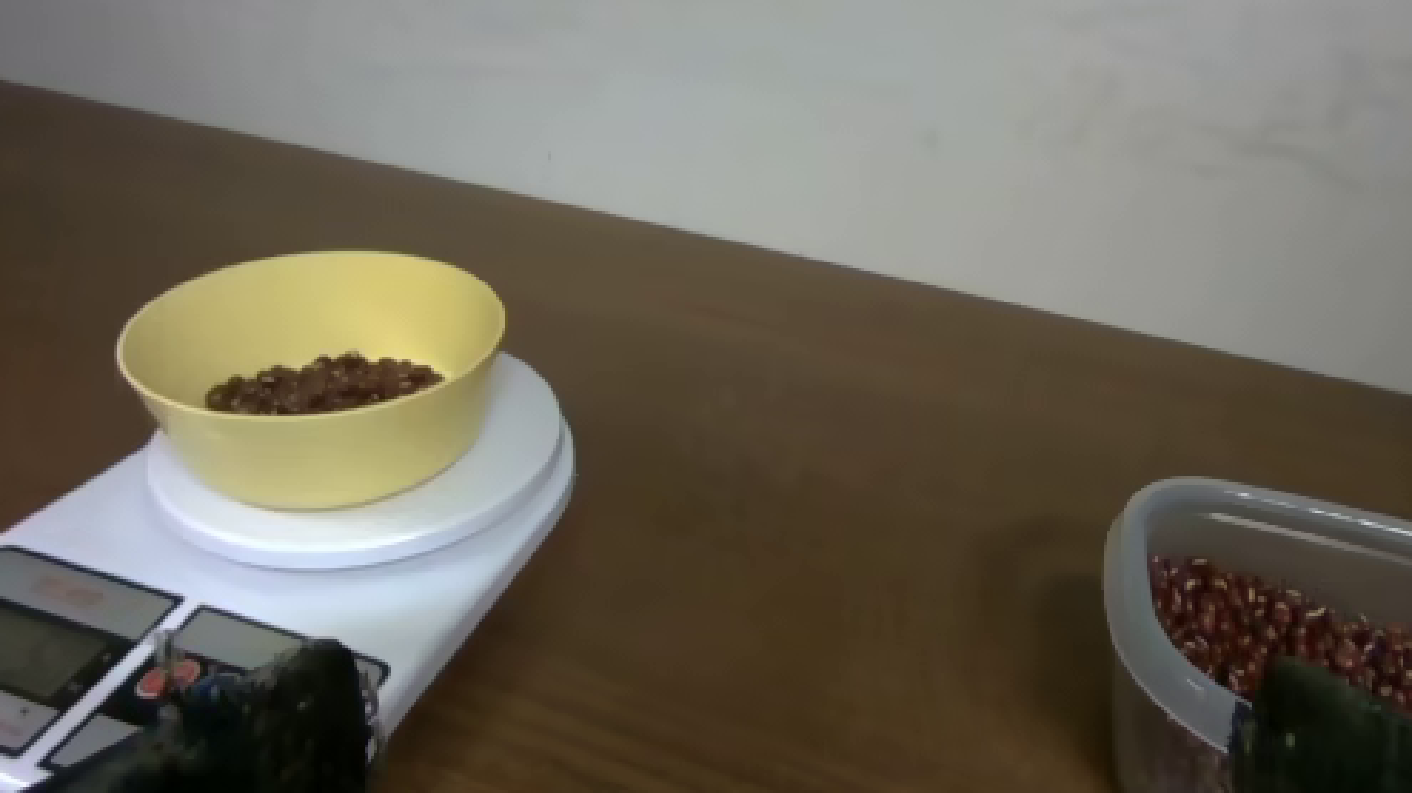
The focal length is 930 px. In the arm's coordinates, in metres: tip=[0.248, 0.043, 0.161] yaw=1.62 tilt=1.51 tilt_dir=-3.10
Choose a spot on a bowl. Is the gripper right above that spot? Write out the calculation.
Bowl: at (272, 312)
Spot straight below the gripper: below the picture
Gap right in the picture ≈ -0.201 m
Gap up in the picture ≈ 0.254 m
Picture right, in the arm's axes = (cos(yaw), sin(yaw)) = (cos(1.62), sin(1.62)) = (-0.049, 0.999)
Picture up, in the arm's axes = (-sin(yaw), cos(yaw)) = (-0.999, -0.049)
Move = gap right × picture right + gap up × picture up = -0.201 × (-0.049, 0.999) + 0.254 × (-0.999, -0.049) = (-0.244, -0.213) m
Target = tip + move = (0.248, 0.043) + (-0.244, -0.213) = (0.004, -0.170) m
Distance to move = √((-0.244)² + (-0.213)²) = 0.324 m
Lined up (within 0.02 m)? 0.324 ≥ 0.02, so no
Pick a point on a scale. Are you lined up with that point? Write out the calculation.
Scale: at (146, 557)
Spot straight below the gripper: below the picture
Gap right in the picture ≈ -0.201 m
Gap up in the picture ≈ 0.163 m
Picture right, in the arm's axes = (cos(yaw), sin(yaw)) = (cos(1.62), sin(1.62)) = (-0.049, 0.999)
Picture up, in the arm's axes = (-sin(yaw), cos(yaw)) = (-0.999, -0.049)
Move = gap right × picture right + gap up × picture up = -0.201 × (-0.049, 0.999) + 0.163 × (-0.999, -0.049) = (-0.153, -0.209) m
Target = tip + move = (0.248, 0.043) + (-0.153, -0.209) = (0.095, -0.166) m
Distance to move = √((-0.153)² + (-0.209)²) = 0.259 m
Lined up (within 0.02 m)? 0.259 ≥ 0.02, so no
